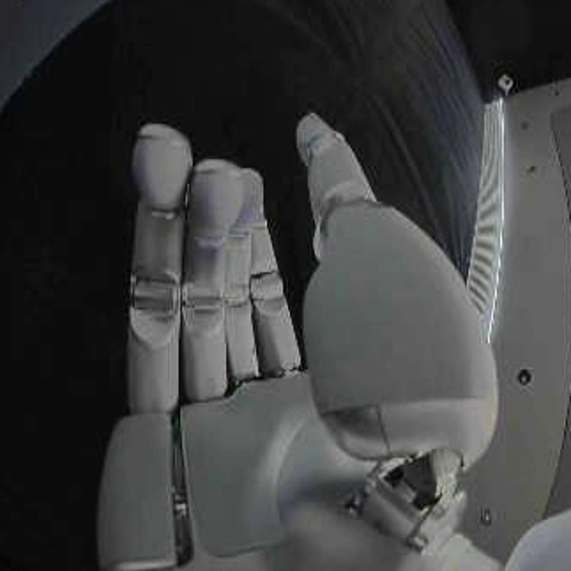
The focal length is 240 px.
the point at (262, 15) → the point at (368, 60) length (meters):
0.569
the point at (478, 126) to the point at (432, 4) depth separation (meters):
0.433
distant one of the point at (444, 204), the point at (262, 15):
point at (444, 204)
